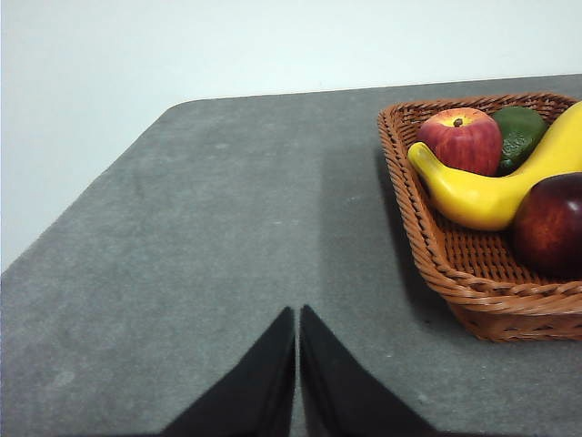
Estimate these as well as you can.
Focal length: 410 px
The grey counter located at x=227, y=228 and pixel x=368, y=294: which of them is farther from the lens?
The grey counter located at x=227, y=228
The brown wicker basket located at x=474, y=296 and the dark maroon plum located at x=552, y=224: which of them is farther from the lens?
The dark maroon plum
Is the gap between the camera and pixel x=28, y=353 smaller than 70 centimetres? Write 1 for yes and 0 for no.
1
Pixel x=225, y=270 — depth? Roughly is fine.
32 centimetres
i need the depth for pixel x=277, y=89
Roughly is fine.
70 centimetres
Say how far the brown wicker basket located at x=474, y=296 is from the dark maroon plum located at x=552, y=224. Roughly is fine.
9 centimetres
